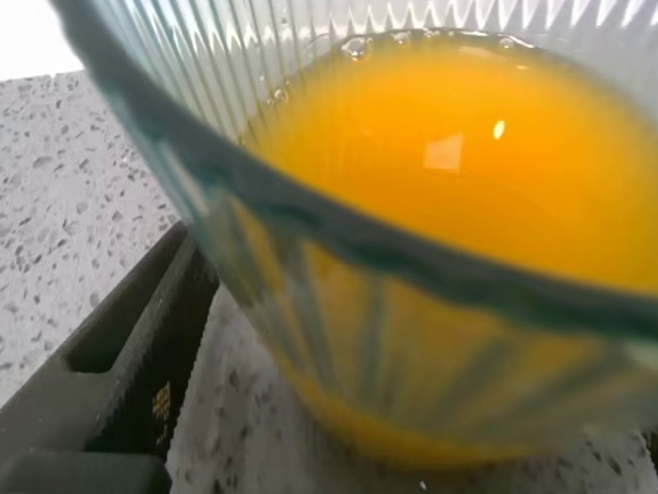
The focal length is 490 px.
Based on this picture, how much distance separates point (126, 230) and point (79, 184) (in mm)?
26

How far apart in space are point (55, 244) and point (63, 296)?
1.8 cm

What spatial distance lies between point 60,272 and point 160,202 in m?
0.034

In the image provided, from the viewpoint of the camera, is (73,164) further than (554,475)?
Yes

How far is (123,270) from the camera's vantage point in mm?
141

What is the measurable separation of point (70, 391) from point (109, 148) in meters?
0.111

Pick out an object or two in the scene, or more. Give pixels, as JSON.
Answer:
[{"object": "liquid", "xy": [485, 172]}, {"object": "cup", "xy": [379, 321]}]

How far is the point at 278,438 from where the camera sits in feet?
0.381

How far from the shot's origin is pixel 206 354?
128mm

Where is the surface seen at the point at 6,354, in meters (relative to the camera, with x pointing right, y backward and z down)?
(-0.083, -0.129, 0.028)

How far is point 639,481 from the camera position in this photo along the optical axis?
108mm

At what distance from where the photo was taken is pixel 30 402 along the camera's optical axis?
7.3 cm

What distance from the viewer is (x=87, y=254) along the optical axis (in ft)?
0.473

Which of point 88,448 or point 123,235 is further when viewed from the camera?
point 123,235

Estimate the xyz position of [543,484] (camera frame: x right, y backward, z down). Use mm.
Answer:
(50, -109, 55)

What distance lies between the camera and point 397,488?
11.0cm

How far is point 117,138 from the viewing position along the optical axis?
0.551 ft
